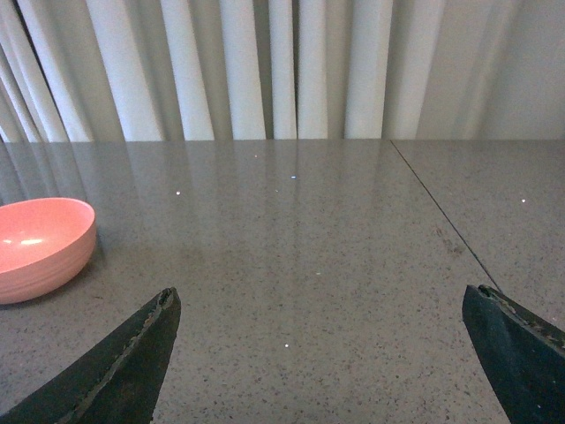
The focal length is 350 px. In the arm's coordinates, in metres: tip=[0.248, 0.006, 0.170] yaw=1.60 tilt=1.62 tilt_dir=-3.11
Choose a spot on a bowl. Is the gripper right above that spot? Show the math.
Bowl: at (39, 244)
Going straight down, the gripper lands: below the picture
Offset right in the picture ≈ -0.277 m
Offset up in the picture ≈ 0.241 m
Picture right, in the arm's axes = (cos(yaw), sin(yaw)) = (cos(1.60), sin(1.60)) = (-0.029, 1.000)
Picture up, in the arm's axes = (-sin(yaw), cos(yaw)) = (-1.000, -0.029)
Move = offset right * picture right + offset up * picture up = -0.277 * (-0.029, 1.000) + 0.241 * (-1.000, -0.029) = (-0.233, -0.284) m
New position = tip + move = (0.248, 0.006) + (-0.233, -0.284) = (0.015, -0.278) m
Distance to move = sqrt((-0.233)^2 + (-0.284)^2) = 0.367 m
Lined up (within 0.02 m)? 0.367 >= 0.02, so no
